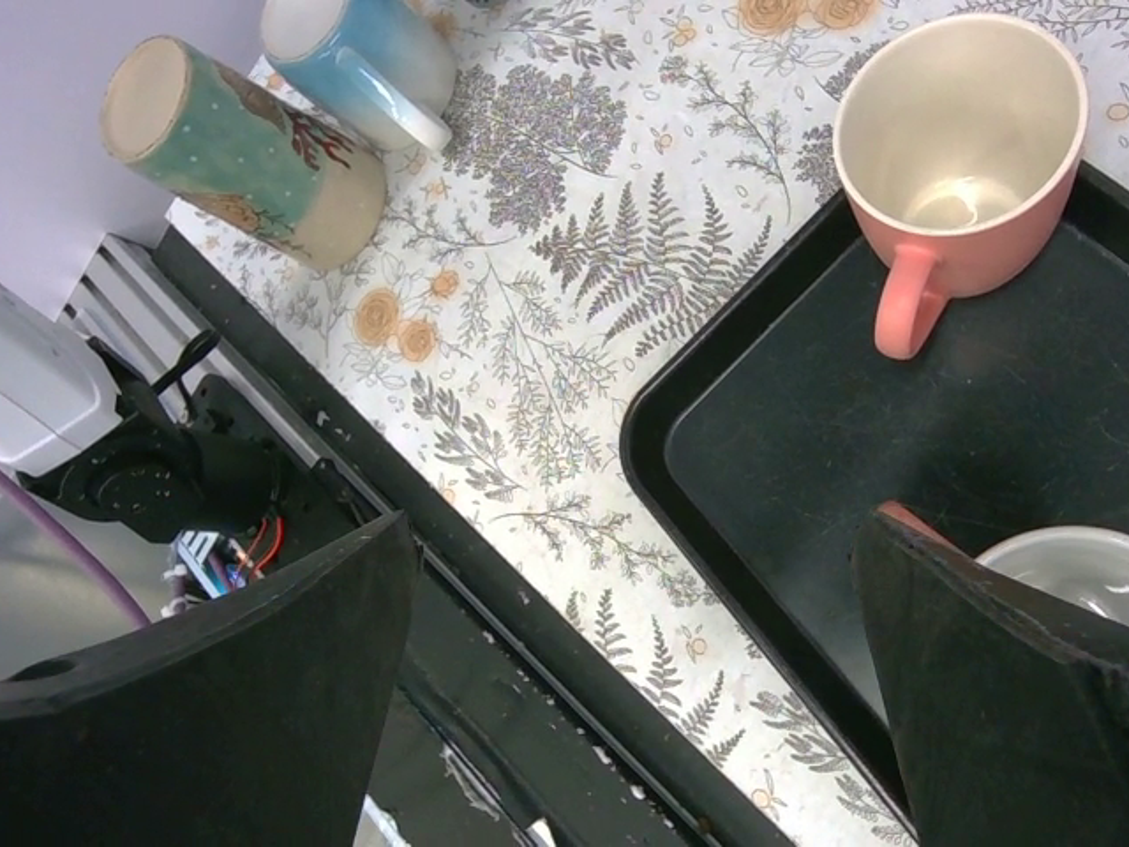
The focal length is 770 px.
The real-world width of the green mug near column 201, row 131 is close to 7.7 centimetres.
